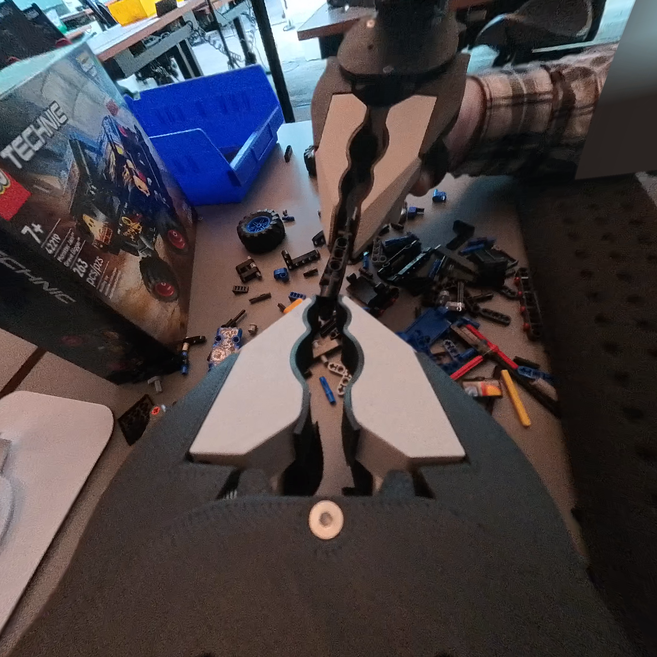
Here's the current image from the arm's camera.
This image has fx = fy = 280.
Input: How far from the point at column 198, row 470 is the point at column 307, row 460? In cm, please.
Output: Approx. 14.8 centimeters.
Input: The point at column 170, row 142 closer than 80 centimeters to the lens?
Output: Yes.
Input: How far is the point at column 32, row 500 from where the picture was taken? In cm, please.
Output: Approx. 22.2 centimeters.
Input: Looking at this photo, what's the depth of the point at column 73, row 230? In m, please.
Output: Approx. 0.190 meters.
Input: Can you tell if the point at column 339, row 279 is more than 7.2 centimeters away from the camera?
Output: Yes.
